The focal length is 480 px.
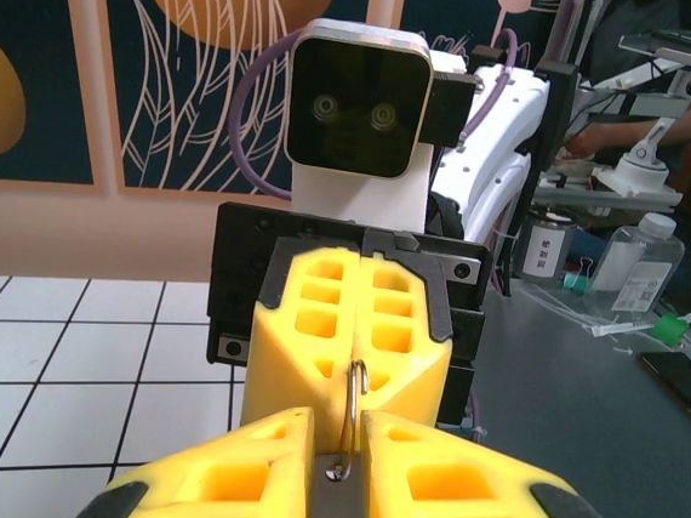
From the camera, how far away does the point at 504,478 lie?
0.217ft

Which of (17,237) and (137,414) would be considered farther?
(17,237)

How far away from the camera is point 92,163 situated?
636 millimetres

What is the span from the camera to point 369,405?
3.83 inches

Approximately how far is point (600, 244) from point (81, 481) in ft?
2.620

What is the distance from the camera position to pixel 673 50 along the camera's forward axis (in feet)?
1.742

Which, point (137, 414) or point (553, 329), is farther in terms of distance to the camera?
point (553, 329)

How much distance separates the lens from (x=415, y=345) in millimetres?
116

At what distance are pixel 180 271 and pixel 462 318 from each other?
2.067ft

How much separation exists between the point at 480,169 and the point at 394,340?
0.862ft

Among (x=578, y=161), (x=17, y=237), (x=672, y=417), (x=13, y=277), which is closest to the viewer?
(x=672, y=417)

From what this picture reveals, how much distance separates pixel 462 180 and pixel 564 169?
1118mm

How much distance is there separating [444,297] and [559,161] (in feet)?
4.551

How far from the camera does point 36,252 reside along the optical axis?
679mm

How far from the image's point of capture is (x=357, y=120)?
15.0 centimetres

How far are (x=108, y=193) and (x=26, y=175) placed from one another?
0.350 feet

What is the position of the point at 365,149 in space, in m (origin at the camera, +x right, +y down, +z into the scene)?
(0.006, -0.035, 0.155)

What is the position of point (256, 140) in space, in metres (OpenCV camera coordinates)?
(-0.122, -0.163, 0.654)

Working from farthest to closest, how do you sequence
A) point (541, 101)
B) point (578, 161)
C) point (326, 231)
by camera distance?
1. point (578, 161)
2. point (541, 101)
3. point (326, 231)

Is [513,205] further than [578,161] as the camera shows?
No

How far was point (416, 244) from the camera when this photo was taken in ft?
0.511

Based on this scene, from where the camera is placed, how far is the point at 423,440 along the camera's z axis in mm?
77

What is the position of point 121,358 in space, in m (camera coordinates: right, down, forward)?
(-0.252, 0.112, 0.530)
